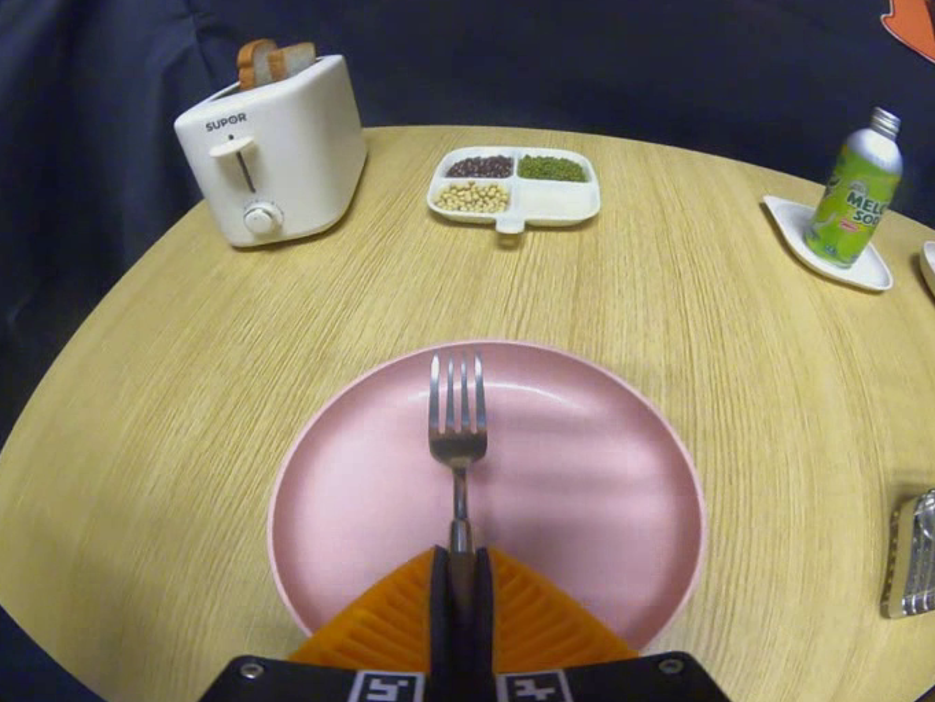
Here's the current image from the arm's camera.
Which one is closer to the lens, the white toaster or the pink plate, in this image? The pink plate.
